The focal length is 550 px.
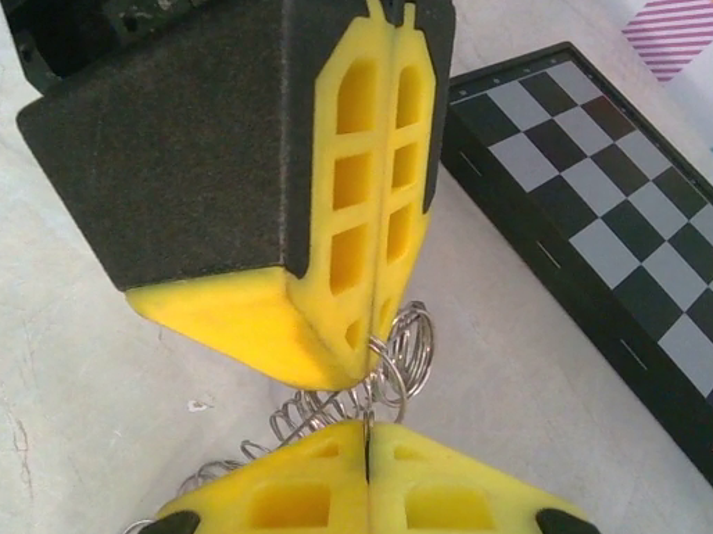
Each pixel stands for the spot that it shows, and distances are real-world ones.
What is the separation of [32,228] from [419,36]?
0.827 feet

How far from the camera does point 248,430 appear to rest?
260 millimetres

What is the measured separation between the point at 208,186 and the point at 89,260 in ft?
0.763

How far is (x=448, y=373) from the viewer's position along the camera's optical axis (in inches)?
12.28

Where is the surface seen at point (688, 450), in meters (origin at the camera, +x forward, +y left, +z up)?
(0.337, -0.206, -0.113)

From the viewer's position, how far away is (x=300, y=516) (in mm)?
74

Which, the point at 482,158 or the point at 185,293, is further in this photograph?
the point at 482,158

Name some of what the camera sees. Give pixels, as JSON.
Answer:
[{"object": "keyring", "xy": [400, 348]}]

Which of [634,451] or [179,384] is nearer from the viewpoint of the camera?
[179,384]

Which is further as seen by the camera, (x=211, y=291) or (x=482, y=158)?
(x=482, y=158)

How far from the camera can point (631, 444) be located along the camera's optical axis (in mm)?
332

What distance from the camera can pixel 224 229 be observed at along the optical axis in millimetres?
71

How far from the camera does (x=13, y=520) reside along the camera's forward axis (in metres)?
0.213

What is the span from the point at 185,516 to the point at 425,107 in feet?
0.237

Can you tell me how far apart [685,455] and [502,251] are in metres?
0.170

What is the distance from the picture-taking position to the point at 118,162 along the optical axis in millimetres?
77

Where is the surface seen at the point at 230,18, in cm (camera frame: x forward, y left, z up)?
(6.0, 1.4, 2.8)

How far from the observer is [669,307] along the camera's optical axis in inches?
13.50
